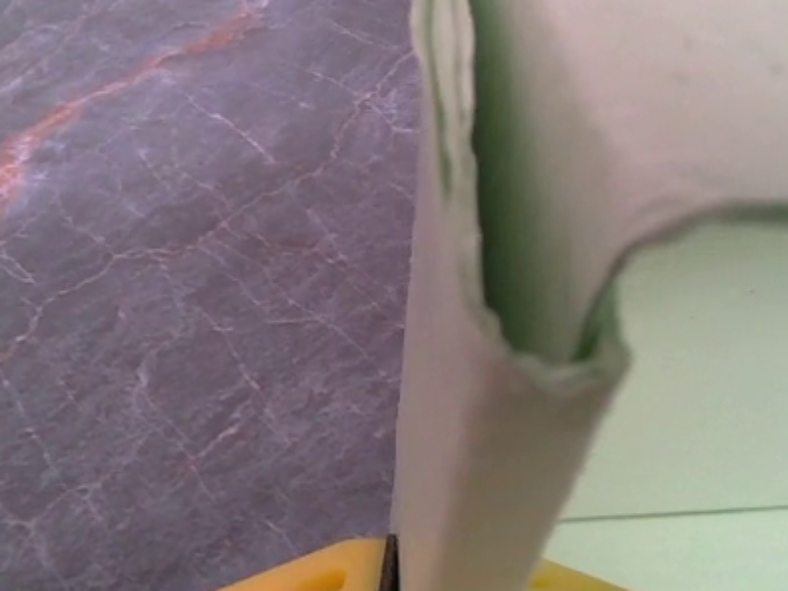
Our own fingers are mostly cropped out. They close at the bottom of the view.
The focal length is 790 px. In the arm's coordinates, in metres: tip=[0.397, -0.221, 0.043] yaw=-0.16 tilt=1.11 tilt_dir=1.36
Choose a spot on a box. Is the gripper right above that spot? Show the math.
Box: pixel (739, 66)
Where the gripper would land: (420, 576)
Offset right in the picture ~ 0.016 m
Offset up in the picture ~ 0.014 m
Picture right, in the arm's axes = (cos(yaw), sin(yaw)) = (cos(-0.16), sin(-0.16)) = (0.987, -0.159)
Picture up, in the arm's axes = (-sin(yaw), cos(yaw)) = (0.159, 0.987)
Move = offset right * picture right + offset up * picture up = 0.016 * (0.987, -0.159) + 0.014 * (0.159, 0.987) = (0.018, 0.011) m
Goal = tip + move = (0.397, -0.221) + (0.018, 0.011) = (0.415, -0.210) m
Distance to move = sqrt(0.018**2 + 0.011**2) = 0.021 m
Lined up (within 0.02 m)? 0.021 >= 0.02, so no
